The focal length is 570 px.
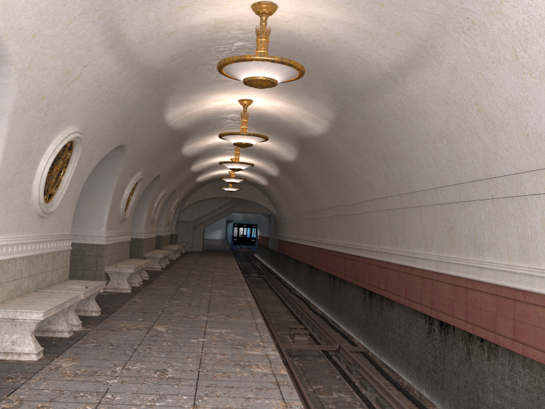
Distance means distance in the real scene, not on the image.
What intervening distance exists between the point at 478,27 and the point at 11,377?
525 centimetres

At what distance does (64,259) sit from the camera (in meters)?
8.58

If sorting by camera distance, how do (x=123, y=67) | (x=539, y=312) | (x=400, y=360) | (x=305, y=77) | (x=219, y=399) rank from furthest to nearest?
1. (x=400, y=360)
2. (x=305, y=77)
3. (x=123, y=67)
4. (x=539, y=312)
5. (x=219, y=399)

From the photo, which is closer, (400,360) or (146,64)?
(146,64)

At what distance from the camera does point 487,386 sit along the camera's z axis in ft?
22.9

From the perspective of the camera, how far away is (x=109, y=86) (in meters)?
7.26

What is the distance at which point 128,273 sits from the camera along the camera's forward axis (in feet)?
38.4

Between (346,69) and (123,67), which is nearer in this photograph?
(123,67)

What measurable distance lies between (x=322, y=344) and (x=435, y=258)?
5.03 metres

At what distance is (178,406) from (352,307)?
988 centimetres

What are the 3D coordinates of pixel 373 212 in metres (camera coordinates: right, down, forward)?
(2.07, 0.16, 11.76)

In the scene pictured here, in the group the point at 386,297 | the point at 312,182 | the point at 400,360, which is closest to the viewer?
the point at 400,360

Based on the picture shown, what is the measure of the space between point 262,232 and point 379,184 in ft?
107

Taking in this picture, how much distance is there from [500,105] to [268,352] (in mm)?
3739

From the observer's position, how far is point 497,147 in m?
6.19

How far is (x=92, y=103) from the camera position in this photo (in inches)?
285

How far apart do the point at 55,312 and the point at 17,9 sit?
3290 mm

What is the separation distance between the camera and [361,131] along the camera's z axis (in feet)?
32.5

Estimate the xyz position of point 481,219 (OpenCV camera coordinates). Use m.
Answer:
(2.54, 0.18, 7.00)

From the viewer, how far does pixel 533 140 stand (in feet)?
18.1

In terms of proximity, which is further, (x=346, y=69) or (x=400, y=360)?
(x=400, y=360)

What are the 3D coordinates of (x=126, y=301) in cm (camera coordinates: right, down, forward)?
(-270, 178, 1041)

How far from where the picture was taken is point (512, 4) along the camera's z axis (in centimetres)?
458
